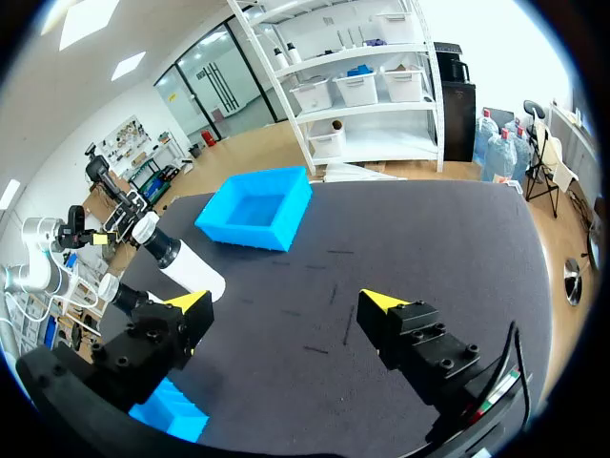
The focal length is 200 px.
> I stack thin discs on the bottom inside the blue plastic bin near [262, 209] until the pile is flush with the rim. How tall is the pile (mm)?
65 millimeters
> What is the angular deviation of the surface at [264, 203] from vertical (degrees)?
88 degrees
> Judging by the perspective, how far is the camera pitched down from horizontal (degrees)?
46 degrees
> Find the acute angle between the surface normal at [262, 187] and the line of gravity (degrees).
85 degrees
